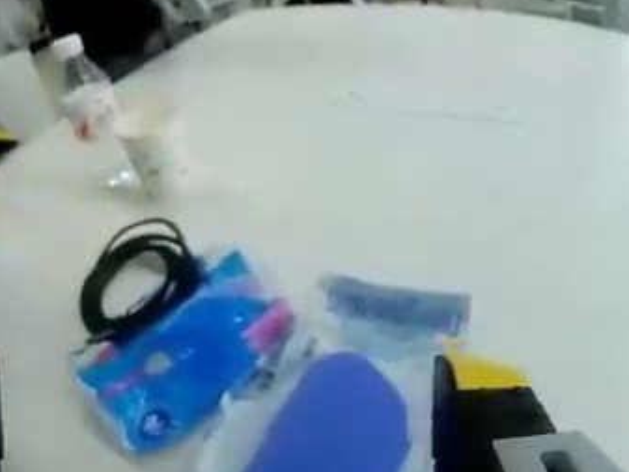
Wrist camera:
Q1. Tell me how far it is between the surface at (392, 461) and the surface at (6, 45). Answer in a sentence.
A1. A straight line from the surface at (392, 461) to the surface at (6, 45) would be 566.9 cm long.

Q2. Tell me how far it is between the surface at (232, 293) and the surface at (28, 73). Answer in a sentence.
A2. A straight line from the surface at (232, 293) to the surface at (28, 73) would be 210.8 cm long.

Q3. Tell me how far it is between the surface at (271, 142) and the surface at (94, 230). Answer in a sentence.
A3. A straight line from the surface at (271, 142) to the surface at (94, 230) would be 21.6 cm long.

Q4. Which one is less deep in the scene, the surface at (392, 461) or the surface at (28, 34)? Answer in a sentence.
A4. Comparing how far the surface at (392, 461) and the surface at (28, 34) are from the camera, the nearer is the surface at (392, 461).

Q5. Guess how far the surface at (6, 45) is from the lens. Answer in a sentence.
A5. The estimated depth of the surface at (6, 45) from the camera is 346.2 cm.

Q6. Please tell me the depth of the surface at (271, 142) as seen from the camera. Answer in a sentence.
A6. Looking through the camera, the surface at (271, 142) is about 43.4 cm away.

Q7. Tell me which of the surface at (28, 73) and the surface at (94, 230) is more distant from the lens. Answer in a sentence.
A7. Checking the surface at (28, 73) against the surface at (94, 230), the farther from the camera turns out to be the surface at (28, 73).

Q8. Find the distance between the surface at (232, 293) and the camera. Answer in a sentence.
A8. The range from the camera to the surface at (232, 293) is 24.6 cm.

